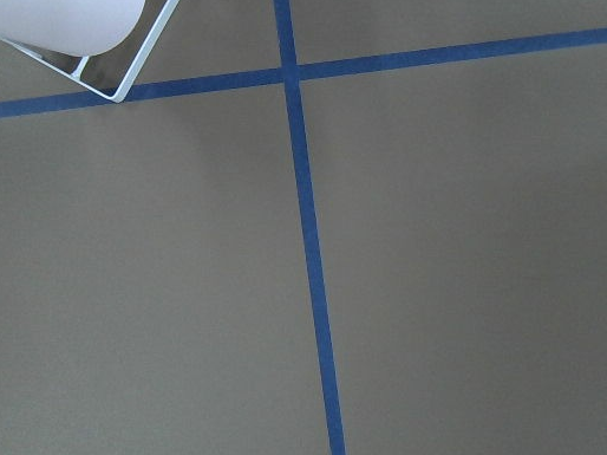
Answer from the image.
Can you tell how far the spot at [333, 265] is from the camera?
0.363m.
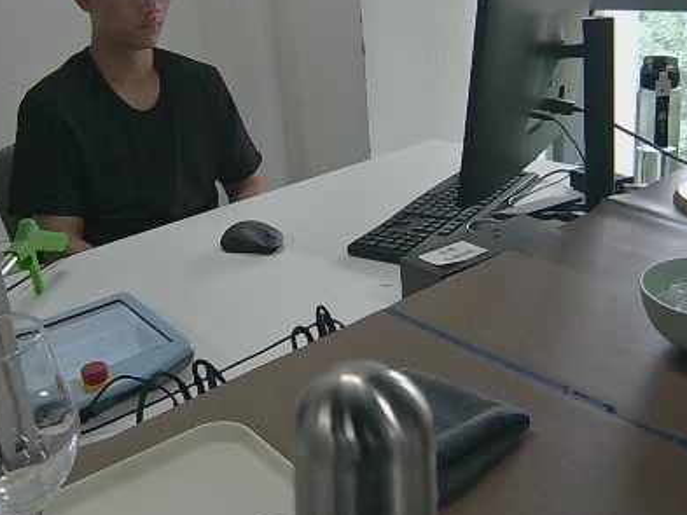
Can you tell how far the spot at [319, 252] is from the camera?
1.321m.
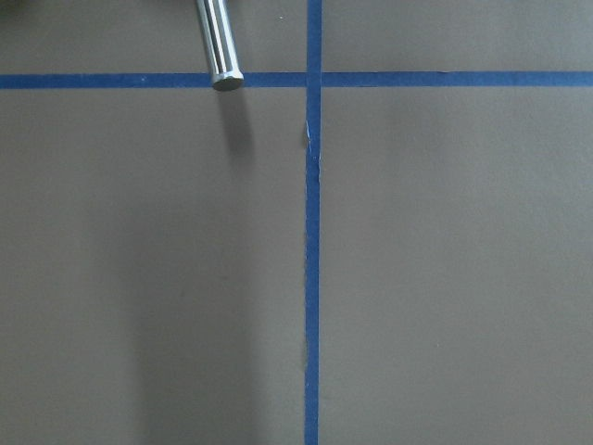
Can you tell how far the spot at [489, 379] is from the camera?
0.308m.
